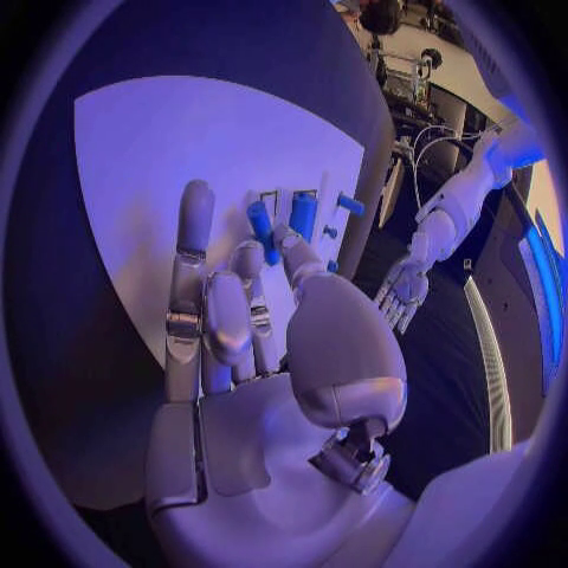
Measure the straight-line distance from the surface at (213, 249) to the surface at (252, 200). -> 1.8 inches.
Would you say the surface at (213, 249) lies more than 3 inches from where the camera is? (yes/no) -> Yes.
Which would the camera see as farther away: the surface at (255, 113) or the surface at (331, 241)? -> The surface at (331, 241).
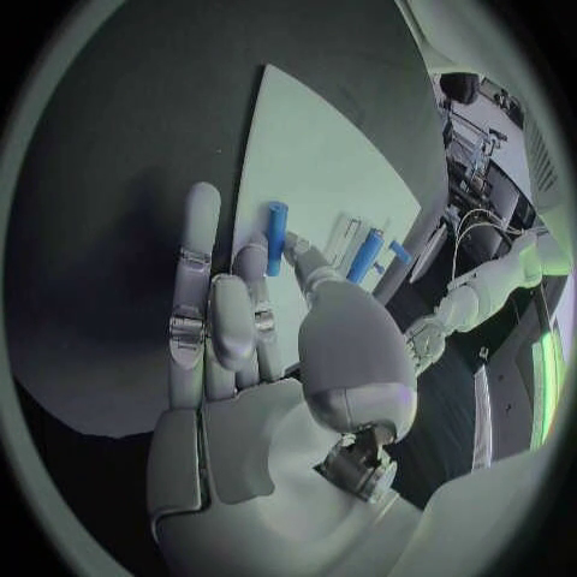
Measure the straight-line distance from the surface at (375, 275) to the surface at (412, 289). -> 82.2 inches.
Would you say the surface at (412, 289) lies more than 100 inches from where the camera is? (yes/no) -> No.
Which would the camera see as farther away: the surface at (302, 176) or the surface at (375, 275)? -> The surface at (375, 275).
